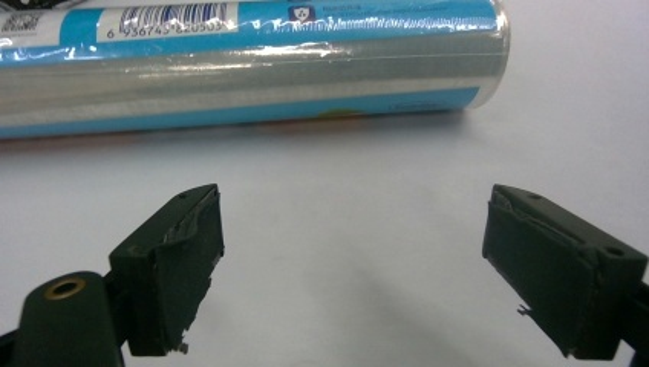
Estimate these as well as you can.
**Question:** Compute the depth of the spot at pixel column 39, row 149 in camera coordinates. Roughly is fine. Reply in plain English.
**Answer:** From the viewpoint of this photo, the spot at pixel column 39, row 149 is 7 inches away.

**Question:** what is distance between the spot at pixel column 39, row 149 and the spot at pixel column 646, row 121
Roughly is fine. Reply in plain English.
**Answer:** The vector from the spot at pixel column 39, row 149 to the spot at pixel column 646, row 121 has a length of 14 inches.

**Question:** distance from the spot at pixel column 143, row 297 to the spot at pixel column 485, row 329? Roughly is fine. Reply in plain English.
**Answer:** From the spot at pixel column 143, row 297 to the spot at pixel column 485, row 329 it is 5 inches.

